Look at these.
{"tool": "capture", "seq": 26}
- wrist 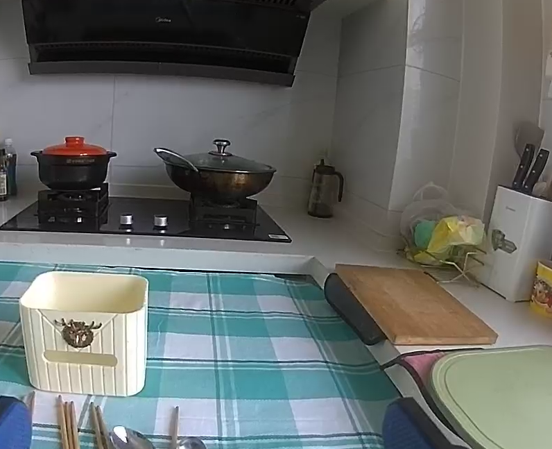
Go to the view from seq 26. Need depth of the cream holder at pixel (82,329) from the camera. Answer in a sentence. Seen from the camera, the cream holder at pixel (82,329) lies at a depth of 457 millimeters.
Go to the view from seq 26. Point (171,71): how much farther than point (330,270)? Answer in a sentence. From the viewpoint, point (171,71) is farther than point (330,270) by approximately 382 millimeters.
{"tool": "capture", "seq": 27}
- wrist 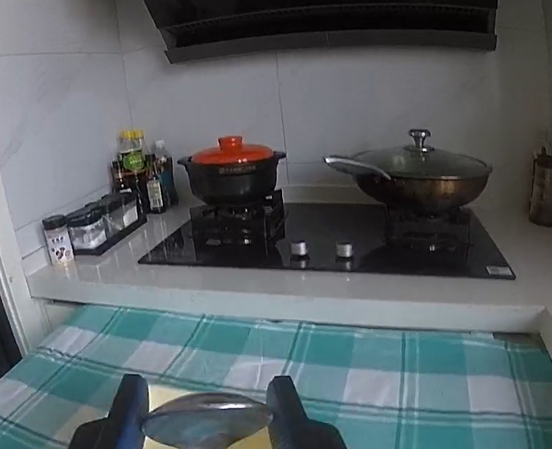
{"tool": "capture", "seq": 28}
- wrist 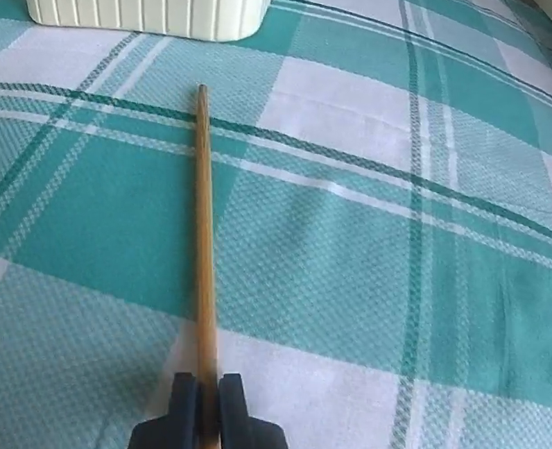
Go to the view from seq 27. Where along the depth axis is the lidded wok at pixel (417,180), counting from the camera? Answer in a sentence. The camera depth at the lidded wok at pixel (417,180) is 763 millimeters.
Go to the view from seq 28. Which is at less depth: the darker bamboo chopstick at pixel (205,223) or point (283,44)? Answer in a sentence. Comparing the darker bamboo chopstick at pixel (205,223) and point (283,44), the smaller distance from the camera belongs to the darker bamboo chopstick at pixel (205,223).
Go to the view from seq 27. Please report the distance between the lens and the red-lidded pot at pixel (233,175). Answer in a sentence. Looking through the camera, the red-lidded pot at pixel (233,175) is about 909 millimeters away.
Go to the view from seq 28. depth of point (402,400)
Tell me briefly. Point (402,400) appears at a camera distance of 131 millimeters.
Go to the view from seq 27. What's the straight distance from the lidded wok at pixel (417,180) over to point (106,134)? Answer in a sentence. Going straight from the lidded wok at pixel (417,180) to point (106,134) covers 856 millimeters.
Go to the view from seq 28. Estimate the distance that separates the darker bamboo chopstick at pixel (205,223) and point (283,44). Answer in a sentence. The straight-line distance between the darker bamboo chopstick at pixel (205,223) and point (283,44) is 151 millimeters.
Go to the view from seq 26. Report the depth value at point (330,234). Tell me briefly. Measured from the camera, point (330,234) is 1236 millimeters away.
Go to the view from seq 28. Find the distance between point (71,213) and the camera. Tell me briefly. Point (71,213) is at a depth of 149 millimeters.
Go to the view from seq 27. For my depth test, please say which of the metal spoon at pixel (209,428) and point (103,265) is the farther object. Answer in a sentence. Between the metal spoon at pixel (209,428) and point (103,265), the more distant from the lens is point (103,265).
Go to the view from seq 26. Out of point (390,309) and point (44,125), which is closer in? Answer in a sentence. In the comparison between point (390,309) and point (44,125), the closer to the camera is point (390,309).
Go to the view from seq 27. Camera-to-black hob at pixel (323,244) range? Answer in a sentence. The image puts the black hob at pixel (323,244) at a depth of 885 millimeters.
